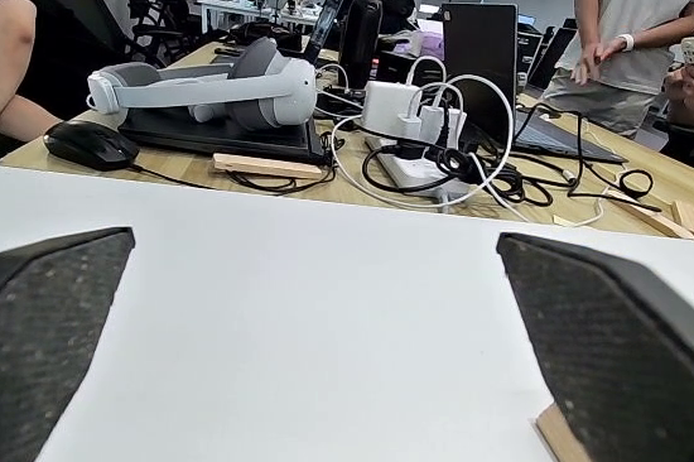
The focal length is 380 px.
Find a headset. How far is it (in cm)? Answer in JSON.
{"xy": [265, 92], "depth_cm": 48.1}
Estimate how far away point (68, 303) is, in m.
0.07
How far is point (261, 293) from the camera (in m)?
0.28
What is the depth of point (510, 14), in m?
0.65
